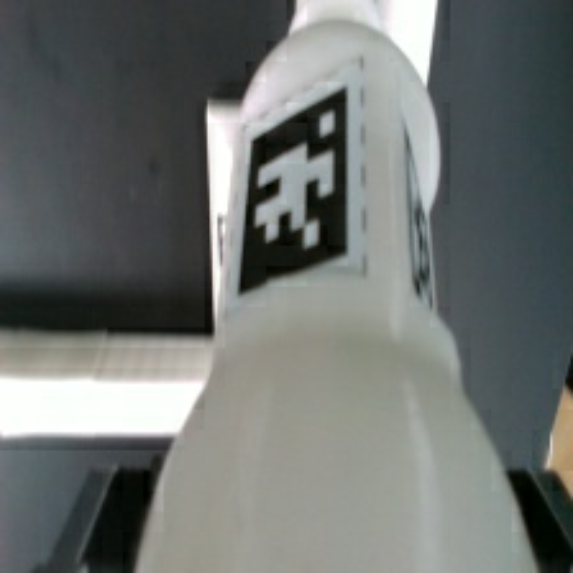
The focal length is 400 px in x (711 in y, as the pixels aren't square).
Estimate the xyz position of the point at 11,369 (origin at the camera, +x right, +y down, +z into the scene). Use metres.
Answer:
(-0.153, 0.027, 0.221)

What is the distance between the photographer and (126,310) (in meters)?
0.245

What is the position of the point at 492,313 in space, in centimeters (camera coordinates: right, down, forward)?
(13.7, 1.2, 27.6)

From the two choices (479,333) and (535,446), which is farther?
(535,446)

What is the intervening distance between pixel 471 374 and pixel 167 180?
0.715 feet

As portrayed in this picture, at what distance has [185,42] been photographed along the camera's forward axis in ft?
0.697

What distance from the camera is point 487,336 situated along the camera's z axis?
280mm

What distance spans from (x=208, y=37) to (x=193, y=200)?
0.052 m

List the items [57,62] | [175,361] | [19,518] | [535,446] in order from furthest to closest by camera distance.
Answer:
[535,446] → [19,518] → [175,361] → [57,62]

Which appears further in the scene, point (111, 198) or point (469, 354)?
point (469, 354)

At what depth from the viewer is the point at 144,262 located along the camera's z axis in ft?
0.784

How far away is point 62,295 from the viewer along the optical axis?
0.239 metres

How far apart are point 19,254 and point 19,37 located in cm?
6.8

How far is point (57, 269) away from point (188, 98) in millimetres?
96

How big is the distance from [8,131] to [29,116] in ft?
0.041

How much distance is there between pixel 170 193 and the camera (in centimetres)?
23.0

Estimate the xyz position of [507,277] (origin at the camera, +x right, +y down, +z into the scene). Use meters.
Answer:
(0.144, -0.002, 0.270)

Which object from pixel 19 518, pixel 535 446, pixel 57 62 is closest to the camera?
pixel 57 62

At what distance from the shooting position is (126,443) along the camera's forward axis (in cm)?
26.9

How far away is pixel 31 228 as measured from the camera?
0.227 m

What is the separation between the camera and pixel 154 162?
0.739ft

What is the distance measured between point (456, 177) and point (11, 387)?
0.862 feet
